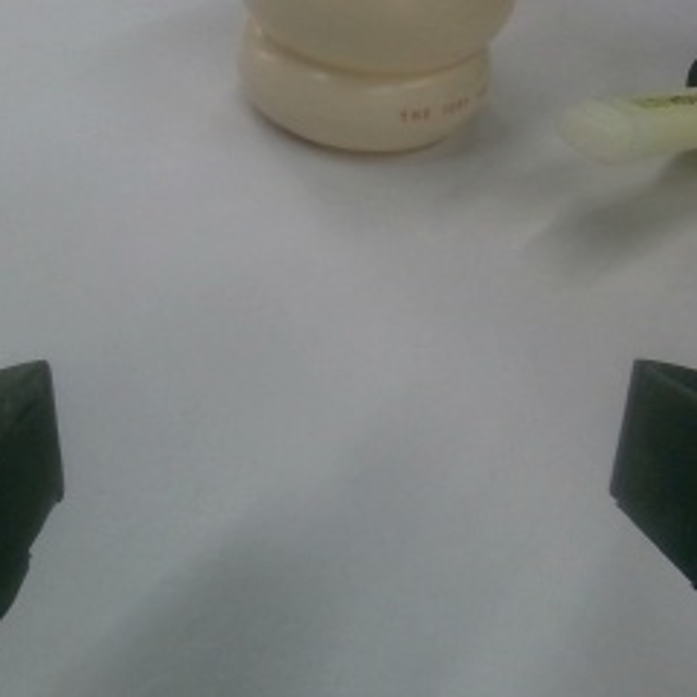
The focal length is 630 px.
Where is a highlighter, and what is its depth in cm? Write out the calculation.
Position in the image: (660, 120)
Opposite edges: (669, 94), (677, 151)
Apparent span = sqrt((677 - 669)^2 + (151 - 94)^2) = 58 px
Real span: about 1.9 cm
Distance from the camera = focal length * real span / apparent span = 630 * 1.9 / 58 = 20.6 cm
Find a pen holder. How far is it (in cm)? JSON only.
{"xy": [370, 68], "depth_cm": 21.7}
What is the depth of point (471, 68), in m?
0.23
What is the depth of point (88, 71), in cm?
27.7
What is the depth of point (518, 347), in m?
0.19
